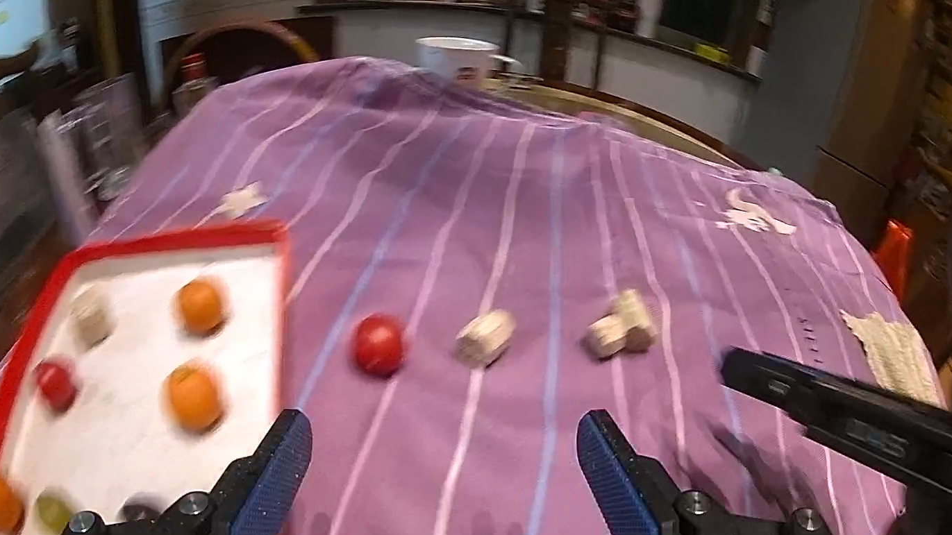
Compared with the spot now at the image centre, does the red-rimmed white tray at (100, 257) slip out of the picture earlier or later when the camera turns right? Earlier.
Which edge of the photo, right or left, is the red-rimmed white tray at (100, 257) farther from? Right.
